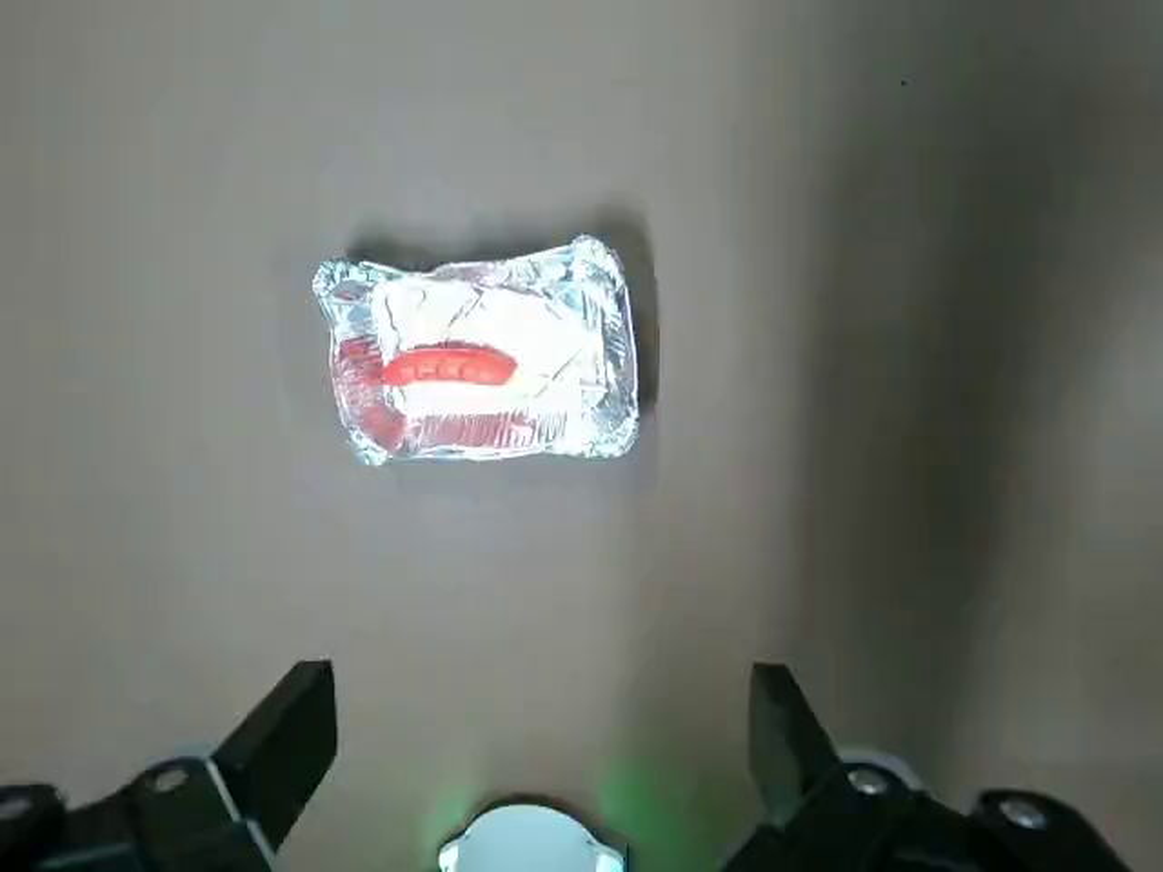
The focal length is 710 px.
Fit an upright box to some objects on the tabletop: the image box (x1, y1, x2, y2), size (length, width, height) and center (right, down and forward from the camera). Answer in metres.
- aluminum foil tray: [313, 236, 638, 465]; [0.219, 0.152, 0.047]; [-0.072, -0.061, 0.531] m

